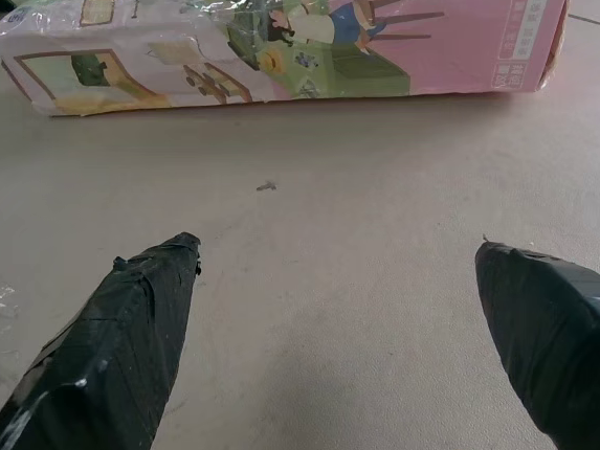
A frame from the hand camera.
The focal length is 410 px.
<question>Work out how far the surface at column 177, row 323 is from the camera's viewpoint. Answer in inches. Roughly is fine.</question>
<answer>3 in</answer>
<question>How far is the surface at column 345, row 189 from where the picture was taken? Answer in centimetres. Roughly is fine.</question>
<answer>18 cm</answer>
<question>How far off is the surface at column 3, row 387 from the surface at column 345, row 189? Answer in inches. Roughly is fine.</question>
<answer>6 in</answer>
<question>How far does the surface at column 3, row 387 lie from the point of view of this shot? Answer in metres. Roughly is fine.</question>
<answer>0.14 m</answer>
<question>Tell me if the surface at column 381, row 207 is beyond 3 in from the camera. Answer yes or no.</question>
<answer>yes</answer>
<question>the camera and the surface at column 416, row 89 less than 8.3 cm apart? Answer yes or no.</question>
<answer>no</answer>
